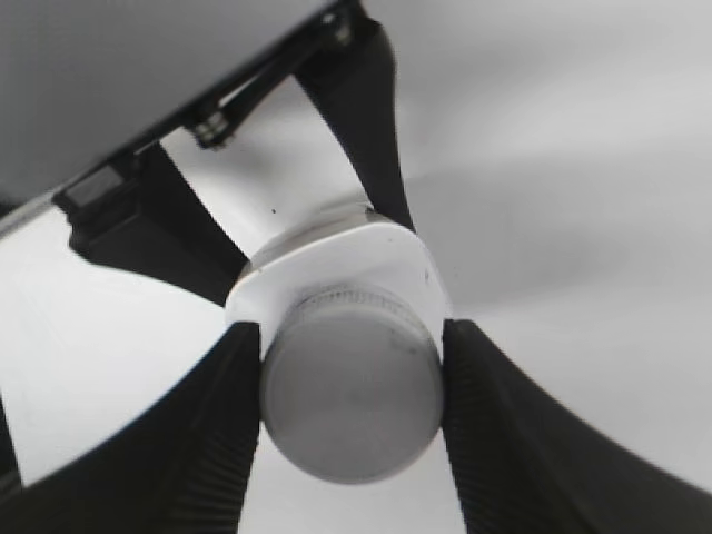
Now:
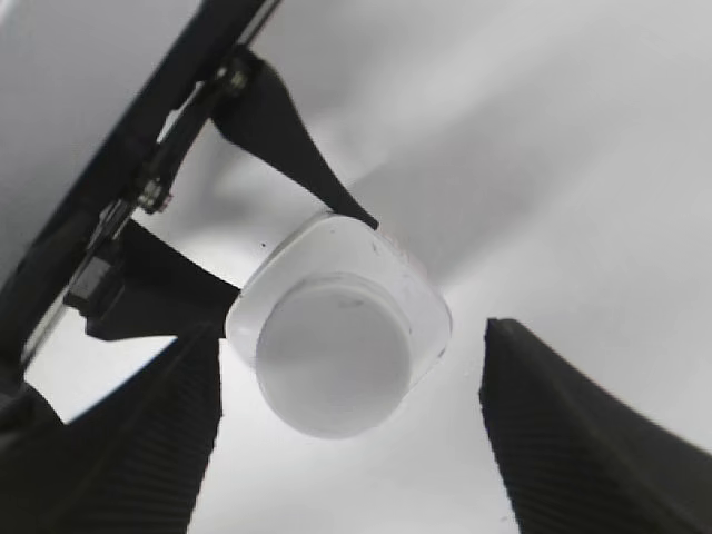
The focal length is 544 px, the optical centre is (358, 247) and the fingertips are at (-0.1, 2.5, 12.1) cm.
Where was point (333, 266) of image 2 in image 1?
[379, 281]
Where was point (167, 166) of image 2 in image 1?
[240, 103]
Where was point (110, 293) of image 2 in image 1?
[114, 213]
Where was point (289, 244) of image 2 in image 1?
[333, 234]
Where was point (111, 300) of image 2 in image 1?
[116, 223]
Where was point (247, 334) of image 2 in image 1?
[251, 312]
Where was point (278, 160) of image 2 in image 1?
[349, 137]
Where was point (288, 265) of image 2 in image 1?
[325, 258]
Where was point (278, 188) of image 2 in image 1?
[311, 159]
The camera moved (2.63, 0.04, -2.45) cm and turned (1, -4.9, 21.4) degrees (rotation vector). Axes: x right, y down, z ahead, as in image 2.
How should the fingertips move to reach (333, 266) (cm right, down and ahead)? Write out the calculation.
Same point in image 1: (379, 281)
Lens distortion: small
Corrected for the turn = (379, 281) rotated by (-1, 4.9, -21.4) degrees = (438, 272)
Disparity in x = 438 − 333 = 105 px
Pixels from centre = 438 − 358 = 80 px
Depth = (focal length × move right − pixels from centre × move ahead) ÷ disparity = (544 × 2.63 − 80 × (-2.45)) ÷ 105 = (1430.72 − (-196)) ÷ 105 = 1626.72 ÷ 105 = 15.5 cm
Right of the camera = (x − centre x) × depth ÷ focal length = (333 − 358) × 15.5 ÷ 544 = -0.7 cm
Down from the camera = (y − centre y) × depth ÷ focal length = (266 − 247) × 15.5 ÷ 544 = 0.5 cm
Offset = (right, down, depth) − fingertips = (-0.7, 0.5, 15.5) − (-0.1, 2.5, 12.1) = (-0.6, -2.0, 3.4) cm
Between the fingers? no
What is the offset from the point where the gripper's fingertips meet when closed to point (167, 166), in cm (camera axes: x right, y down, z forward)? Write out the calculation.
Same point in image 1: (240, 103)
Lens distortion: small
Corrected for the turn = (240, 103) rotated by (-1, 4.9, -21.4) degrees = (246, 159)
Disparity in x = 246 − 167 = 79 px
Pixels from centre = 246 − 358 = -112 px
Depth = (focal length × move right − pixels from centre × move ahead) ÷ disparity = (544 × 2.63 − (-112) × (-2.45)) ÷ 79 = (1430.72 − 274.4) ÷ 79 = 1156.32 ÷ 79 = 14.6 cm
Right of the camera = (x − centre x) × depth ÷ focal length = (167 − 358) × 14.6 ÷ 544 = -5.1 cm
Down from the camera = (y − centre y) × depth ÷ focal length = (166 − 247) × 14.6 ÷ 544 = -2.2 cm
Offset = (right, down, depth) − fingertips = (-5.1, -2.2, 14.6) − (-0.1, 2.5, 12.1) = (-5.0, -4.7, 2.5) cm
Between the fingers? no
